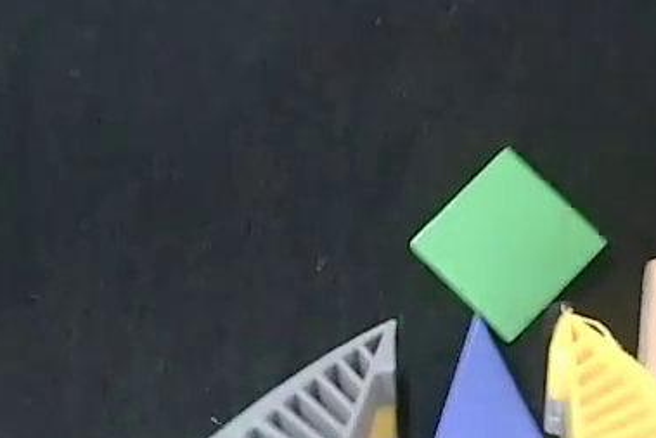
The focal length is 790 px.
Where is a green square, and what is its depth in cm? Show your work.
Location: (508, 243)
Endpoints: (456, 195), (558, 294)
Span in pixels = sqrt((558 - 456)**2 + (294 - 195)**2) = 142 px
Physical span ~ 3.4 cm
Distance = focal length * physical span / span in pixels = 790 * 3.4 / 142 = 18.9 cm
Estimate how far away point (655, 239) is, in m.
0.196
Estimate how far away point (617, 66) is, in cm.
20.2
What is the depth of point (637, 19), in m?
0.204
